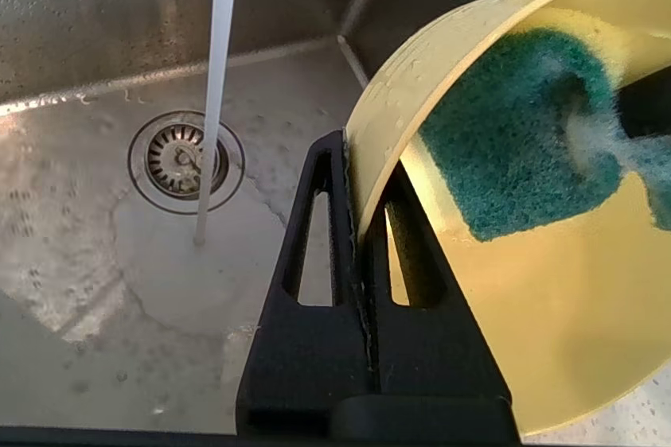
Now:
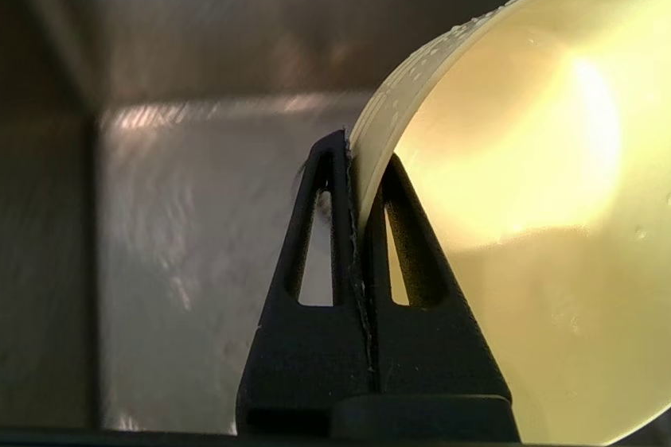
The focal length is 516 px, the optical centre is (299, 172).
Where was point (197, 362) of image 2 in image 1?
[53, 339]
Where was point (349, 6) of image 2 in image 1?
out of view
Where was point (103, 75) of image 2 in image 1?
out of view
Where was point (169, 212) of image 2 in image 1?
[3, 204]
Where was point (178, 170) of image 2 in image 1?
[7, 163]
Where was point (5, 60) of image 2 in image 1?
out of view
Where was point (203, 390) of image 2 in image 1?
[63, 365]
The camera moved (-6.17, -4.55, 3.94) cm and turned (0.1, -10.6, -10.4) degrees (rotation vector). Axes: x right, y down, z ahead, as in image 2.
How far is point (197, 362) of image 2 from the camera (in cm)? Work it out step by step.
Match in image 1: (53, 339)
Lens distortion: small
With the camera's turn undone = (53, 339) rotated by (-0.1, 10.6, 10.4) degrees = (138, 293)
Parallax in y = 293 - 362 = -69 px
Pixels from centre = 293 - 172 = 121 px
Depth = (focal length * move down - pixels from centre * move ahead) / parallax = (516 * (-4.55) - 121 * 3.94) / (-69) = (-2347.8 - 476.74) / (-69) = -2824.54 / (-69) = 40.9 cm
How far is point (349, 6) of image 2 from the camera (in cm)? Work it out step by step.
Match in image 1: out of view, so can't triangulate
Depth ~ 41.0 cm
